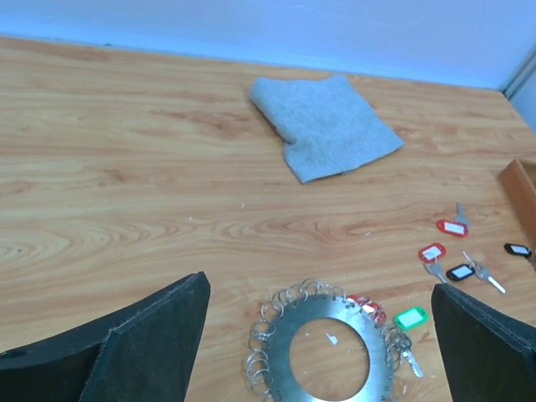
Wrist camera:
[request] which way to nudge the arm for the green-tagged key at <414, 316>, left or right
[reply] Pretty sure it's right.
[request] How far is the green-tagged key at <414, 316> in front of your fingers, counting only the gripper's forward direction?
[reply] 0.149 m along the approach axis.
